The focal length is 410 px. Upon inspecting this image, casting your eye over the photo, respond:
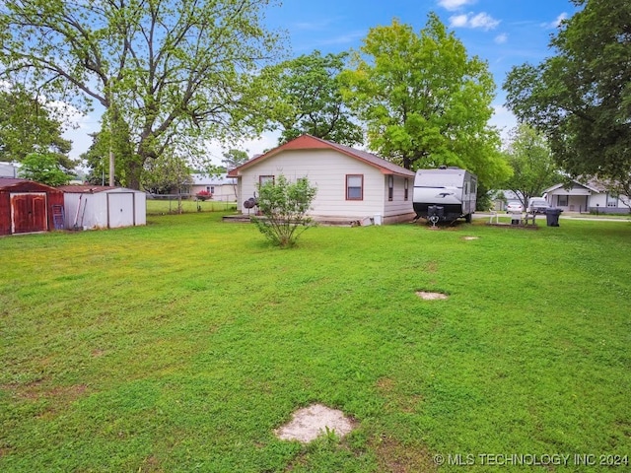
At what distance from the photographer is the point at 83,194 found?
1432 cm

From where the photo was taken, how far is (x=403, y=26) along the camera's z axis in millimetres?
24062

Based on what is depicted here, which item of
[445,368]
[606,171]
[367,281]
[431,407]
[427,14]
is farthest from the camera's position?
[427,14]

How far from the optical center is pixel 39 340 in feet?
13.9

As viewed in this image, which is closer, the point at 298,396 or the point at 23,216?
the point at 298,396

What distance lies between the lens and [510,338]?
4.20 m

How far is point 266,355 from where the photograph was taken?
12.5ft

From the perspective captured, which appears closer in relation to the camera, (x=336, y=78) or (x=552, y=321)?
(x=552, y=321)

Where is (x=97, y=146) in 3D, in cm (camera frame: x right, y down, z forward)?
(-985, -407, 1844)

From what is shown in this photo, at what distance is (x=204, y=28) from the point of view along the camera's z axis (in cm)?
1830

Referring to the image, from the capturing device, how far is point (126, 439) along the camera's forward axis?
262cm

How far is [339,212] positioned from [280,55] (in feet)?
30.0

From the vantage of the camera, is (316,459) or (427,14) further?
(427,14)

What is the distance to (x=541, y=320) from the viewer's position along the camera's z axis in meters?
4.71

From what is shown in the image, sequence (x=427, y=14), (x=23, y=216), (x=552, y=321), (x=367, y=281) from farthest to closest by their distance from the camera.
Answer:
(x=427, y=14), (x=23, y=216), (x=367, y=281), (x=552, y=321)

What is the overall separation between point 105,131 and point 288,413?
16.9 meters

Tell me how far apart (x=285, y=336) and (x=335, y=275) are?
2.66 metres

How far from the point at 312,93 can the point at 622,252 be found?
76.9ft

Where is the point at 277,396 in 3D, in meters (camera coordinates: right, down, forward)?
(-0.29, 1.22, 3.12)

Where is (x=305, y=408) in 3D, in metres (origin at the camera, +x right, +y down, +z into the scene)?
(-0.08, 1.26, 3.00)

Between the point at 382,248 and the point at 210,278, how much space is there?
4.39 m

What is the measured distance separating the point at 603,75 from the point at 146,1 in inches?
692

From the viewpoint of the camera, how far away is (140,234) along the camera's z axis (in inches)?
518
